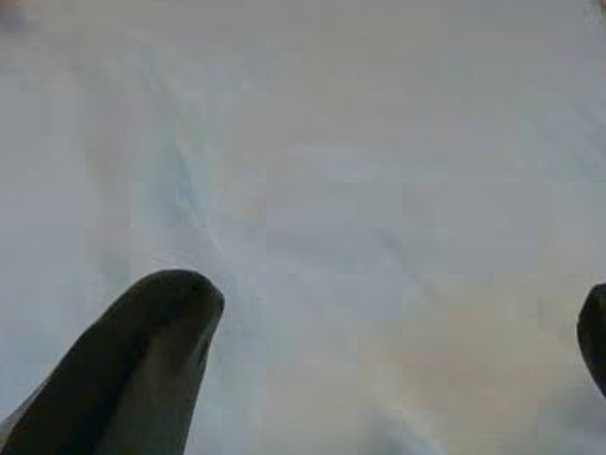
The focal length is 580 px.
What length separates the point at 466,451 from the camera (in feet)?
0.638

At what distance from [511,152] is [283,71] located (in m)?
0.204

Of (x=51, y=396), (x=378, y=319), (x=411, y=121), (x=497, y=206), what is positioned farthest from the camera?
(x=411, y=121)

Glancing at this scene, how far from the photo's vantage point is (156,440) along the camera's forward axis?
76mm

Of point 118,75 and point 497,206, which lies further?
point 118,75

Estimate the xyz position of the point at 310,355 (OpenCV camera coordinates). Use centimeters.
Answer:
(0.3, 5.1, 23.0)

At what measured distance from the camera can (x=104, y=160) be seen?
35.4 centimetres

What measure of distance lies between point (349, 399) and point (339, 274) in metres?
0.072

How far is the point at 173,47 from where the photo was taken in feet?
1.703

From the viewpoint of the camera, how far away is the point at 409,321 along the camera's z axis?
9.62 inches

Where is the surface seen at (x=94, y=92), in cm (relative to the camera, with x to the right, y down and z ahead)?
(-14.9, -9.6, 43.2)

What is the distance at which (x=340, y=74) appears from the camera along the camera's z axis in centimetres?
48.4

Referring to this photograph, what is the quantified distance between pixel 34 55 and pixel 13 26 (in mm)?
81

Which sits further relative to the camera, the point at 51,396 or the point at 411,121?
the point at 411,121

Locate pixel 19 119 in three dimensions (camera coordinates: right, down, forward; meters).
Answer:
(-0.185, -0.070, 0.397)

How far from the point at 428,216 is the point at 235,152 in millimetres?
129

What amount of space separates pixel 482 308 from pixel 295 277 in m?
0.086

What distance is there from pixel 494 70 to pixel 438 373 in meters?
0.363

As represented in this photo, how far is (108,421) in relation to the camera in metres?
0.063

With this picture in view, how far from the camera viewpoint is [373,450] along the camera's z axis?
0.644ft

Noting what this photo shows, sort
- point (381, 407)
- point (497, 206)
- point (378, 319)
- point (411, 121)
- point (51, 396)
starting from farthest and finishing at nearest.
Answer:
point (411, 121) → point (497, 206) → point (378, 319) → point (381, 407) → point (51, 396)

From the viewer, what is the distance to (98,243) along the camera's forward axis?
29.2 cm

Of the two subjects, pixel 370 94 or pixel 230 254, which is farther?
pixel 370 94
